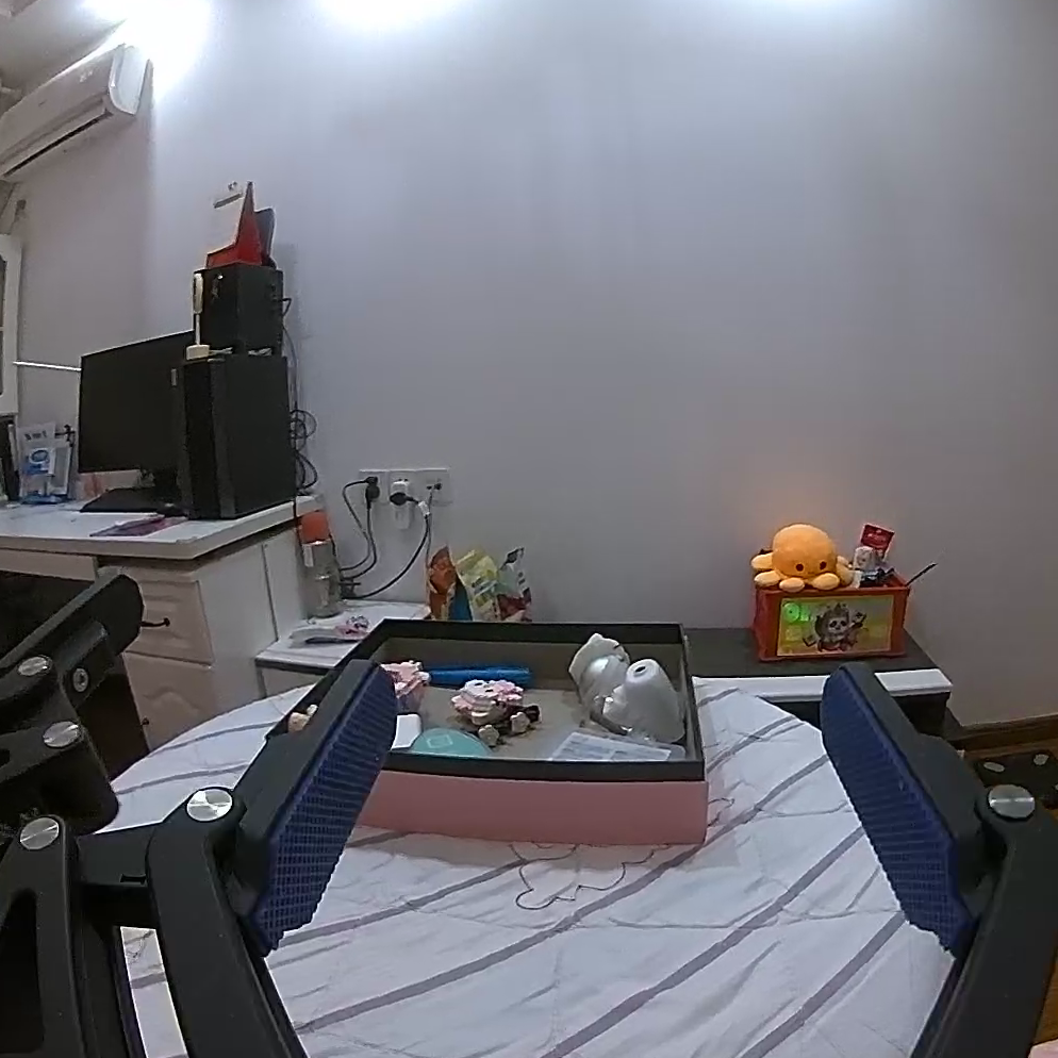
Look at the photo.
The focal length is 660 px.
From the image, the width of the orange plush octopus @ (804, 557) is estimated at 0.14 meters.
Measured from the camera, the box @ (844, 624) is 1.32 meters away.
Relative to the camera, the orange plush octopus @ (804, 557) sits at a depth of 1.32 meters.
